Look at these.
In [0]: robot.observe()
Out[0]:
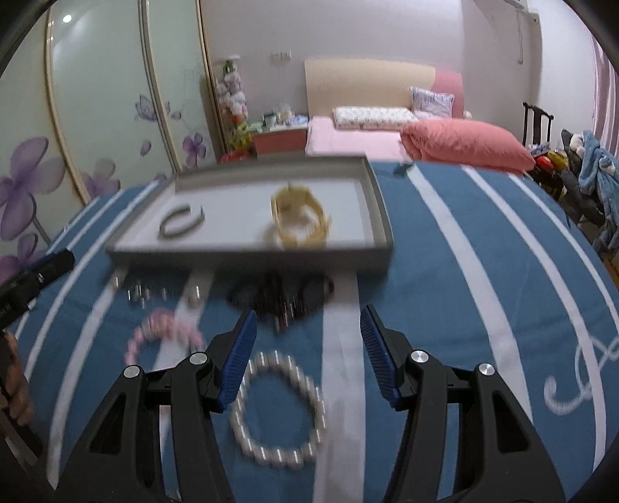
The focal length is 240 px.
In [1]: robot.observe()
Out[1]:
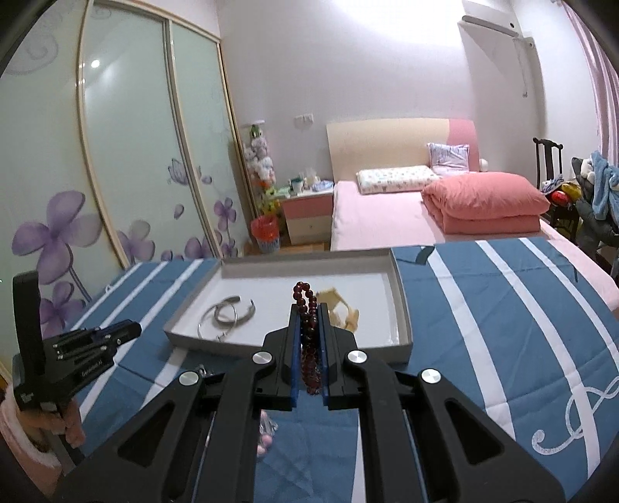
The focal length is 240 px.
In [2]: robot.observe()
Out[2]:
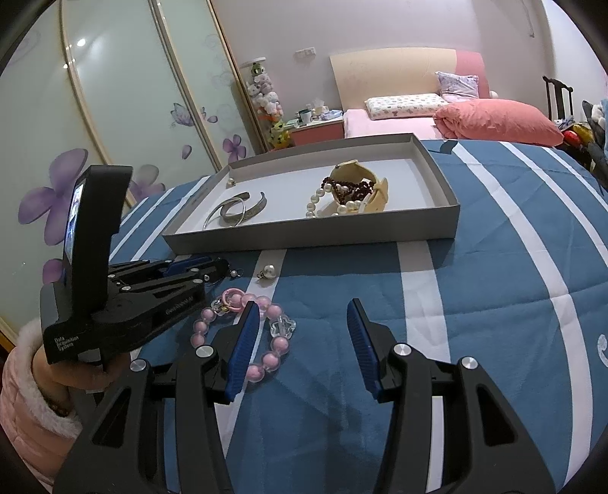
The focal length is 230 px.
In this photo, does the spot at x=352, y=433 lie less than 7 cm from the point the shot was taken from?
No.
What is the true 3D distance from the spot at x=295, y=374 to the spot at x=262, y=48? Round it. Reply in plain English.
My estimate is 240 cm.
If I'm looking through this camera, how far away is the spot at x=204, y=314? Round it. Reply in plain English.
I'd estimate 18 cm.
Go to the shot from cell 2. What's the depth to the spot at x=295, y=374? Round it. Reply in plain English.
Roughly 13 cm from the viewpoint.
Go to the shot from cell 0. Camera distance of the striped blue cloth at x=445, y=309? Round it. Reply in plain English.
16 cm from the camera.
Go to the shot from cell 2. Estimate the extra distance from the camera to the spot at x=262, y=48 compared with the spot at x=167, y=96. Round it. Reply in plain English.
Approximately 51 cm.
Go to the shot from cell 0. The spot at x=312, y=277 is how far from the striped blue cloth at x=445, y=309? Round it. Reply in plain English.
approx 11 cm
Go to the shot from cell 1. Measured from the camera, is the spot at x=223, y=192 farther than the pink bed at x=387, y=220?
Yes.
